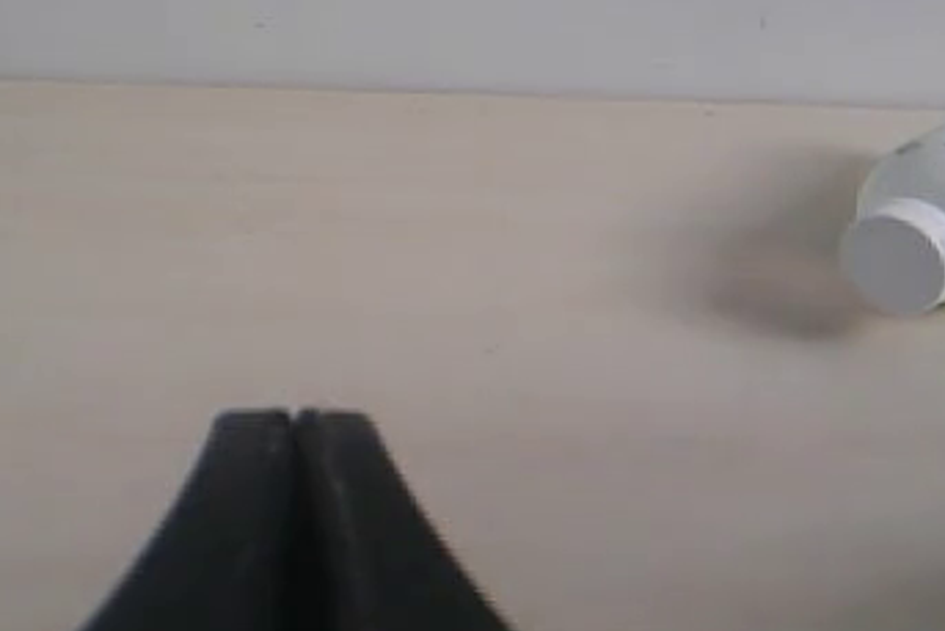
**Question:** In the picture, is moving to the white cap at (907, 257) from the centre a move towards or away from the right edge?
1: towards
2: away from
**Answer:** 1

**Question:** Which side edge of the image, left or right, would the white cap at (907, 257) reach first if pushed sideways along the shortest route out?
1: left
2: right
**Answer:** 2

